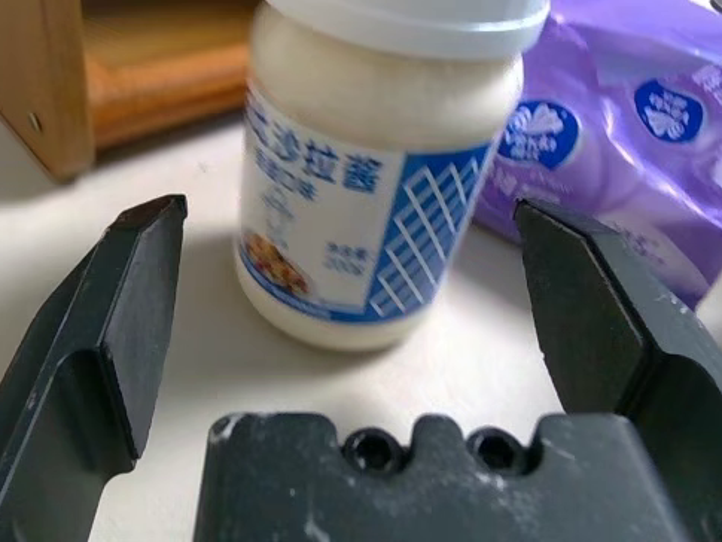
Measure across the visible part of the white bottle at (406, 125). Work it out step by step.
Physical size ≈ 5.2 cm
Endpoints: (249, 102), (493, 139)
Size in the image = √((493 − 249)² + (139 − 102)²) = 247 px
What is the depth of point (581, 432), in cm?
6.1
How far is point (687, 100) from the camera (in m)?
0.169
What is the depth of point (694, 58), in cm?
16.6
